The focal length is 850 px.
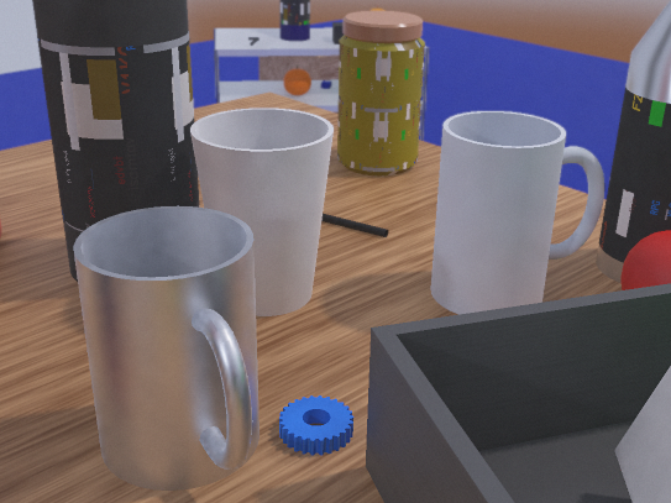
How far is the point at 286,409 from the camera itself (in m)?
0.417

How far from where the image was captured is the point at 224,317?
0.351 m

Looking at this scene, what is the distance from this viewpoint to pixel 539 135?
52.2cm

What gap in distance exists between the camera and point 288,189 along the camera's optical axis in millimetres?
474

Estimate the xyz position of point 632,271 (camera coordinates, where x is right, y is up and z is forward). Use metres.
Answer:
(0.175, -0.012, 0.498)

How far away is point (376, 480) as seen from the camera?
37.8 cm

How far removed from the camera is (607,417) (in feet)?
1.363

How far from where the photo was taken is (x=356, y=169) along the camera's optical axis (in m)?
0.738

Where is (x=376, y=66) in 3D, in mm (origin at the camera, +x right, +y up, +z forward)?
(33, 151, 692)

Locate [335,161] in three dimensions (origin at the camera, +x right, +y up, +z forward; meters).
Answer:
(0.000, 0.082, 0.771)

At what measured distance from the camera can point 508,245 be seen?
1.620ft

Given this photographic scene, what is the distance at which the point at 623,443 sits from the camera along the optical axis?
364 mm
